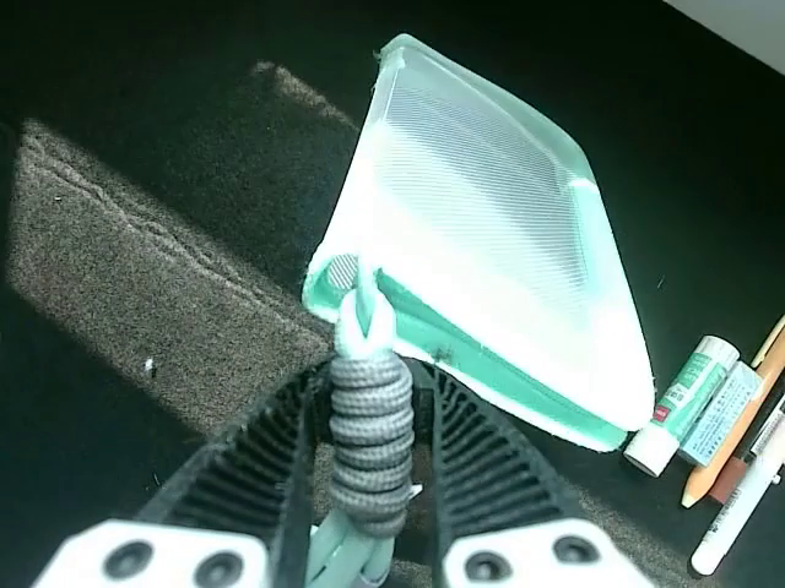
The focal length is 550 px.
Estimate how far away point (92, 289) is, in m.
0.312
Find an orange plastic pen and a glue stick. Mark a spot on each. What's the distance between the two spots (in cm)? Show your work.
Orange plastic pen: pixel (693, 489), depth ≈ 30.4 cm
Glue stick: pixel (655, 444), depth ≈ 30.4 cm
Gap in the image plane ≈ 3.2 cm
Depth gap = 30.4 − 30.4 = 0.0 cm
Distance = √(gap in the image plane² + depth gap²) = √(3.2² + 0.0²) = 3.2 cm
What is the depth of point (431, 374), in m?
0.133
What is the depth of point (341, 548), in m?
0.128
